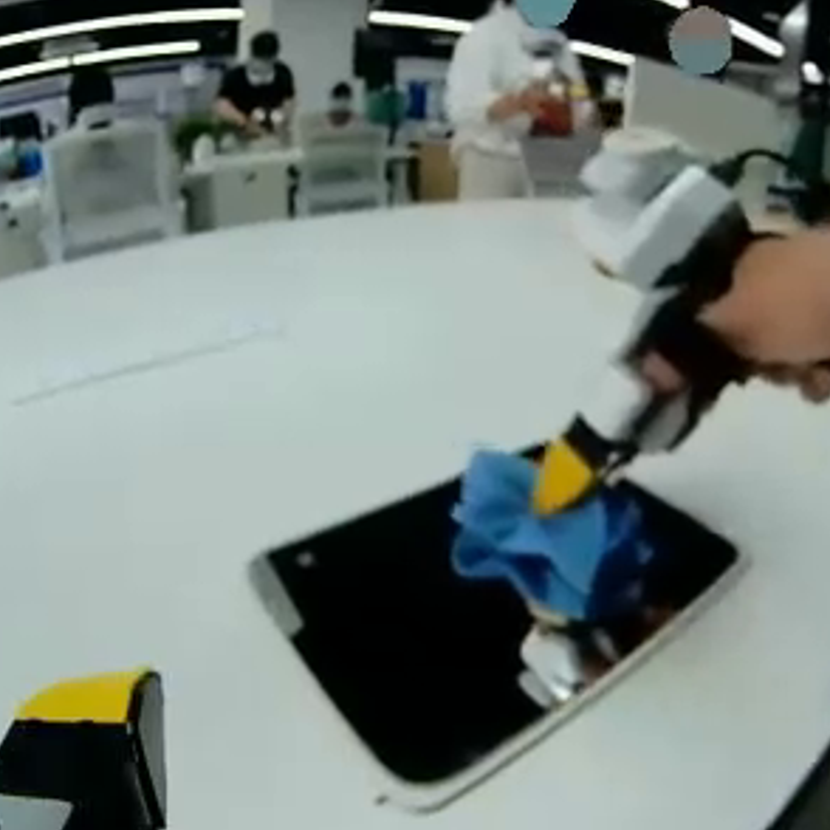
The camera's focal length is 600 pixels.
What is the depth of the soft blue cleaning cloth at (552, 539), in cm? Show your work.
Actual size ≈ 10.1 cm
Edges: (454, 507), (642, 569)
Size in pixels = √((642 − 454)² + (569 − 507)²) = 198 px
Distance = focal length × actual size ÷ size in pixels = 600 × 10.1 ÷ 198 = 30.6 cm
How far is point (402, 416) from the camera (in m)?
0.44
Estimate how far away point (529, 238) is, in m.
1.04
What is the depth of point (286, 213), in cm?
289.3
